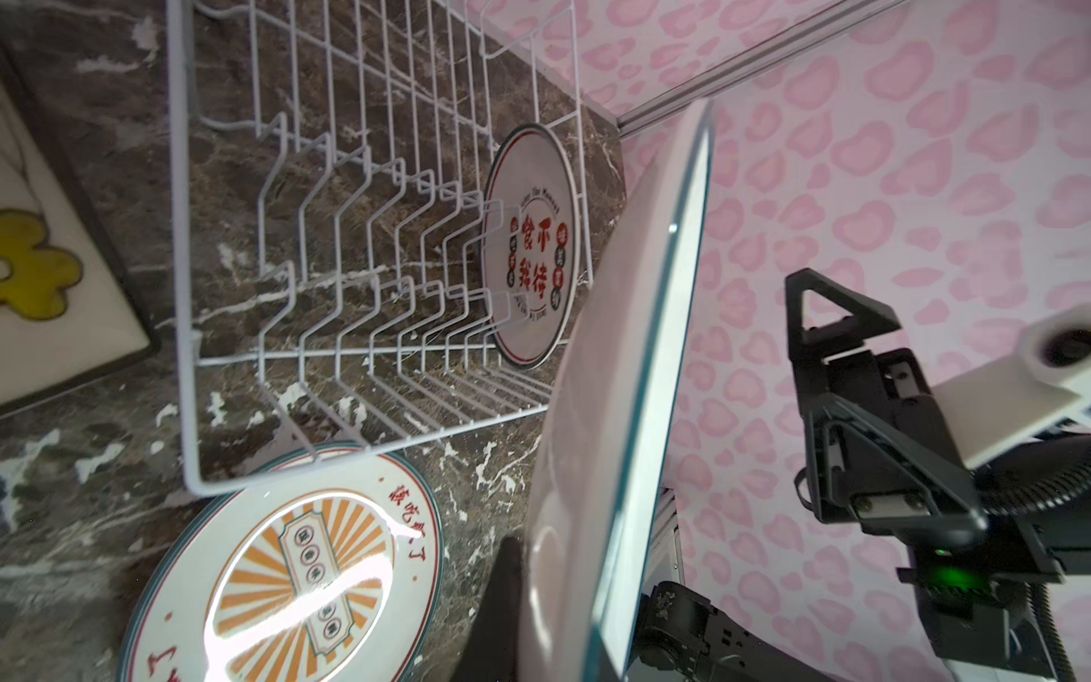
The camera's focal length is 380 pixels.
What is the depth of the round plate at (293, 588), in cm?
26.1
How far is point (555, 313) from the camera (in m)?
0.321
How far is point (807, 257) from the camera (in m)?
0.650
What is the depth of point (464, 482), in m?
0.400
